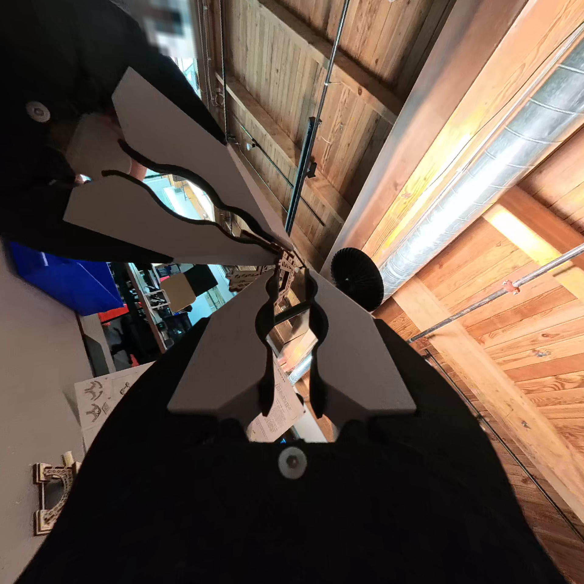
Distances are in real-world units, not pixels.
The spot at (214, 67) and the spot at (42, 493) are 6.20 meters apart.
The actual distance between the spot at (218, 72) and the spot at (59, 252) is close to 6.16 meters.
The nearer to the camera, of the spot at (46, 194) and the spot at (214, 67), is the spot at (46, 194).
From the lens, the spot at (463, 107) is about 1.48 meters away.
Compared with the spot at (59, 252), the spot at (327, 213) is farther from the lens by 3.73 meters.
